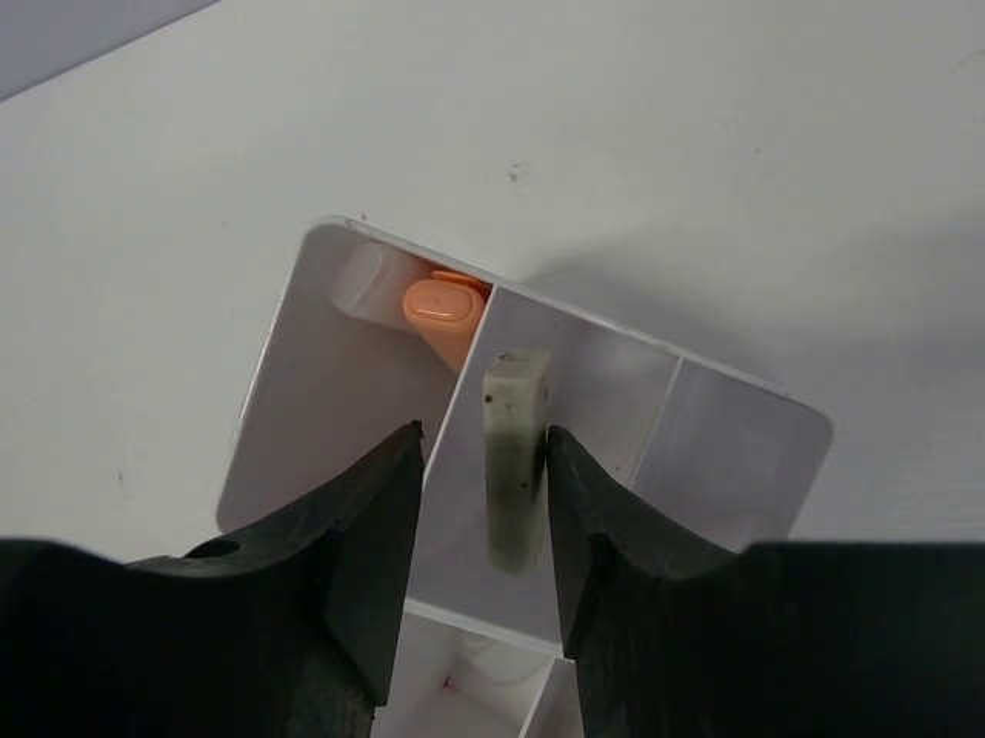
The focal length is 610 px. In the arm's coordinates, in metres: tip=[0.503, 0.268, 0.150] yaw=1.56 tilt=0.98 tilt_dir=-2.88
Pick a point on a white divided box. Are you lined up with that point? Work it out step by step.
White divided box: pixel (739, 388)
Going straight down, the gripper lands at: (603, 421)
Gap right in the image ≈ 0.058 m
Gap up in the image ≈ 0.014 m
Image right, in the arm's axes = (cos(yaw), sin(yaw)) = (cos(1.56), sin(1.56)) = (0.011, 1.000)
Image up, in the arm's axes = (-sin(yaw), cos(yaw)) = (-1.000, 0.011)
Move = gap right × image right + gap up × image up = 0.058 × (0.011, 1.000) + 0.014 × (-1.000, 0.011) = (-0.013, 0.058) m
Goal = tip + move = (0.503, 0.268) + (-0.013, 0.058) = (0.490, 0.326) m
Distance to move = √((-0.013)² + 0.058²) = 0.059 m
Lined up (within 0.02 m)? 0.059 ≥ 0.02, so no
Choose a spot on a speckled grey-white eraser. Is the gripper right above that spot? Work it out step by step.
Speckled grey-white eraser: pixel (516, 462)
Going straight down, the gripper lands at: (603, 421)
Gap right in the image ≈ 0.014 m (as if seen from straight overhead; perspective puts the point's pixel left of the landing spot)
Gap up in the image ≈ -0.003 m
Image right, in the arm's axes = (cos(yaw), sin(yaw)) = (cos(1.56), sin(1.56)) = (0.011, 1.000)
Image up, in the arm's axes = (-sin(yaw), cos(yaw)) = (-1.000, 0.011)
Move = gap right × image right + gap up × image up = 0.014 × (0.011, 1.000) + (-0.003) × (-1.000, 0.011) = (0.003, 0.014) m
Goal = tip + move = (0.503, 0.268) + (0.003, 0.014) = (0.506, 0.282) m
Distance to move = √(0.003² + 0.014²) = 0.014 m
Lined up (within 0.02 m)? 0.014 < 0.02, so yes
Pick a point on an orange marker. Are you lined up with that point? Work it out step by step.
Orange marker: pixel (439, 303)
Going straight down, the gripper lands at: (603, 421)
Gap right in the image ≈ -0.016 m
Gap up in the image ≈ 0.037 m
Image right, in the arm's axes = (cos(yaw), sin(yaw)) = (cos(1.56), sin(1.56)) = (0.011, 1.000)
Image up, in the arm's axes = (-sin(yaw), cos(yaw)) = (-1.000, 0.011)
Move = gap right × image right + gap up × image up = -0.016 × (0.011, 1.000) + 0.037 × (-1.000, 0.011) = (-0.037, -0.016) m
Goal = tip + move = (0.503, 0.268) + (-0.037, -0.016) = (0.466, 0.252) m
Distance to move = √((-0.037)² + (-0.016)²) = 0.040 m
Lined up (within 0.02 m)? 0.040 ≥ 0.02, so no
